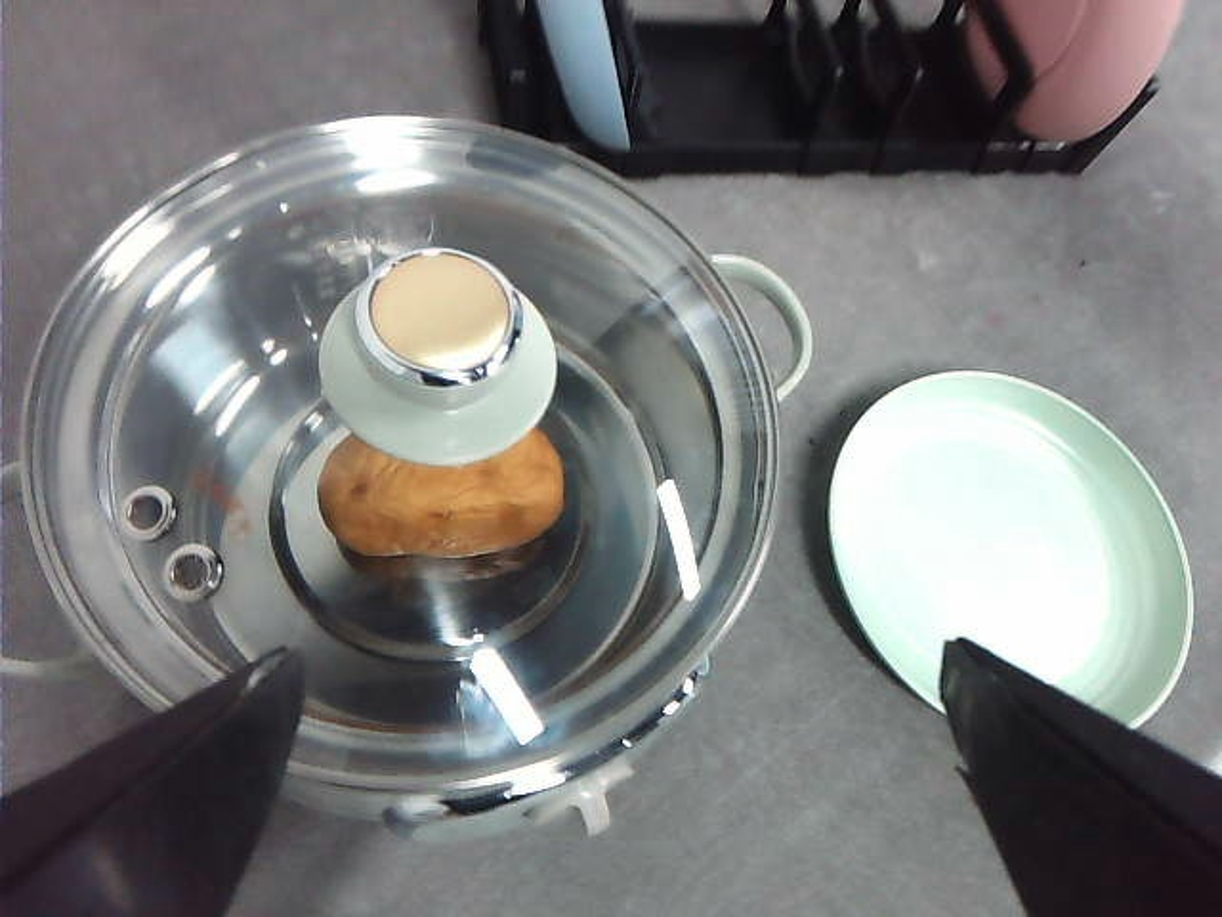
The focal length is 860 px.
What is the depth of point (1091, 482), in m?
0.511
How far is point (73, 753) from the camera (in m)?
0.354
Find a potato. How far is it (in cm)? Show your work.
Pixel: (388, 507)
Edge pixels: (319, 499), (562, 491)
Size in pixels = sqrt((562 - 319)**2 + (499 - 491)**2) = 243 px
Real size ~ 9.3 cm
Depth = focal length * real size / size in pixels = 860 * 9.3 / 243 = 32.9 cm
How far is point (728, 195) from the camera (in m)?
0.547
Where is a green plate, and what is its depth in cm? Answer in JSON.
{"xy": [995, 520], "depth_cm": 48.8}
